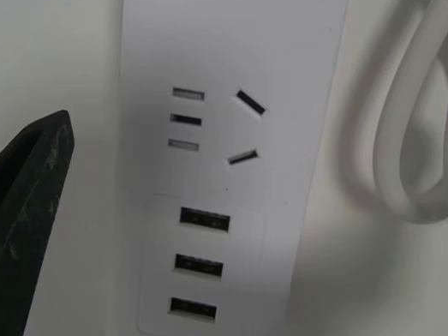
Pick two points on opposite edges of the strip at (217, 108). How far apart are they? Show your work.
Physical size: about 4.8 cm
Endpoints: (121, 102), (324, 115)
Apparent size = sqrt((324 - 121)^2 + (115 - 102)^2) = 203 px
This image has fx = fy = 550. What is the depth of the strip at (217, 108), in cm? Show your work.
Distance from the camera = focal length * physical size / apparent size = 550 * 4.8 / 203 = 13.0 cm
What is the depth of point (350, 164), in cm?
16.0
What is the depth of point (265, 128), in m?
0.127
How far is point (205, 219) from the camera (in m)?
0.140
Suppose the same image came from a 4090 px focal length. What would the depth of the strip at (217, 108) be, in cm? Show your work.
Distance from the camera = focal length * physical size / apparent size = 4090 * 4.8 / 203 = 96.7 cm
